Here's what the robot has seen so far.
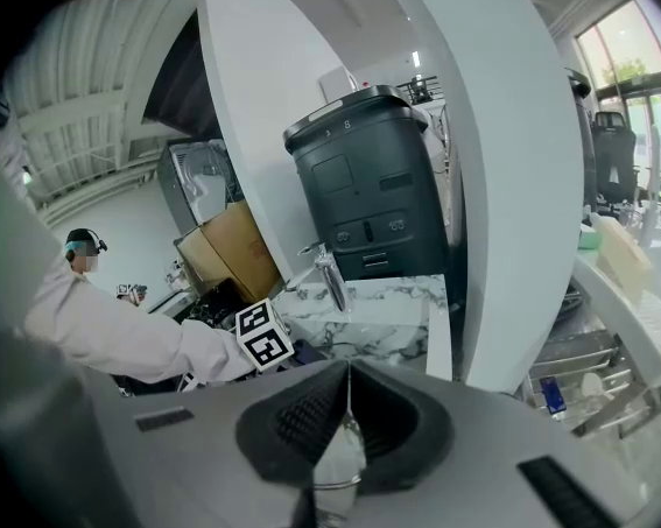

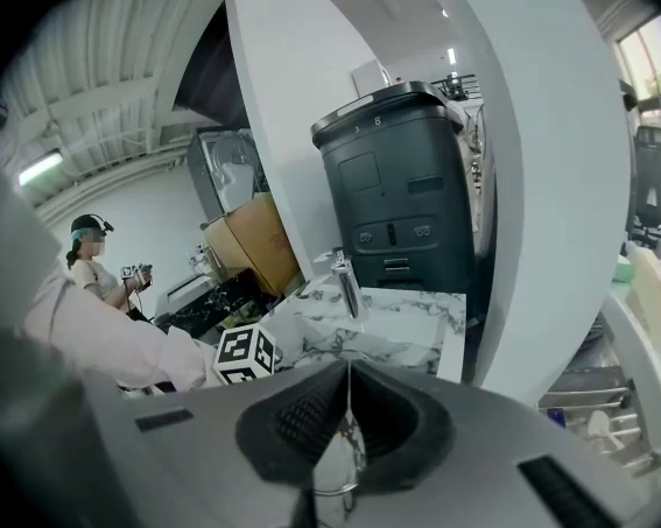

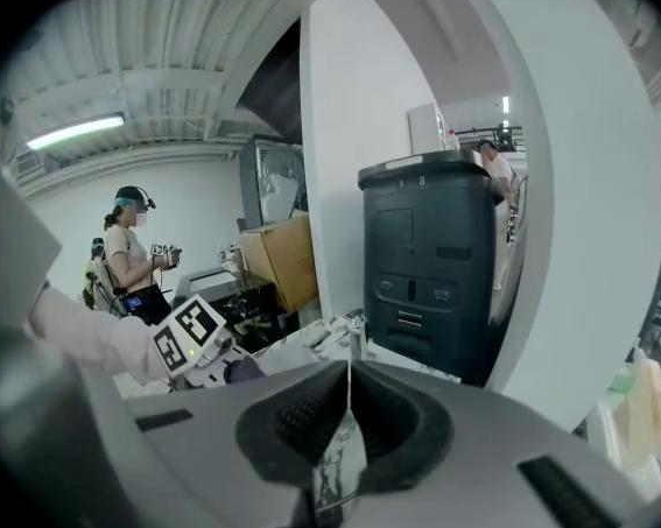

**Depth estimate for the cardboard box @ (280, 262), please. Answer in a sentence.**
The camera sees the cardboard box @ (280, 262) at a depth of 33.6 inches.

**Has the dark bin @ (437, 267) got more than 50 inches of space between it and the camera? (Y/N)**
N

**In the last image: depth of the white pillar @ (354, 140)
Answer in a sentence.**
The image puts the white pillar @ (354, 140) at a depth of 35.3 inches.

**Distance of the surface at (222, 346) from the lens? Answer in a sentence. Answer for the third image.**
The distance from the camera to the surface at (222, 346) is 8.8 inches.

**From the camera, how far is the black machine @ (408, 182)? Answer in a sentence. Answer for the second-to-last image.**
The z-distance from the camera to the black machine @ (408, 182) is 21.1 inches.

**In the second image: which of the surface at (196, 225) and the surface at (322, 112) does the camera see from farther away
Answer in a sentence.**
Comparing the surface at (322, 112) and the surface at (196, 225), the more distant object is the surface at (196, 225).

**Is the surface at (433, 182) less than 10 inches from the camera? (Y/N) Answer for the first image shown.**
N

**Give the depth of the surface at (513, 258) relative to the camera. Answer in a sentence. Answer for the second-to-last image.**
Looking through the camera, the surface at (513, 258) is about 9.0 inches away.

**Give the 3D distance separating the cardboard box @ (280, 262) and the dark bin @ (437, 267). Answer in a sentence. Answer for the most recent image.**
Measured in 3D, the distance from the cardboard box @ (280, 262) to the dark bin @ (437, 267) is 27.1 inches.

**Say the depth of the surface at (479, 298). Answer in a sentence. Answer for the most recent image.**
The surface at (479, 298) appears at a camera distance of 19.7 inches.

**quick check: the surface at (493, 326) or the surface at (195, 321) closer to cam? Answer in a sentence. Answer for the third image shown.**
Comparing how far the surface at (493, 326) and the surface at (195, 321) are from the camera, the nearer is the surface at (195, 321).

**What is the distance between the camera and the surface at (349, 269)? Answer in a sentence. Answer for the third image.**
Relative to the camera, the surface at (349, 269) sits at a depth of 38.6 inches.

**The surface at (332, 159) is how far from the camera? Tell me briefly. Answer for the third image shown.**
The camera depth at the surface at (332, 159) is 32.2 inches.

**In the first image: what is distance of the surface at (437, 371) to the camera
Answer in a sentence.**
The estimated depth of the surface at (437, 371) from the camera is 6.4 inches.

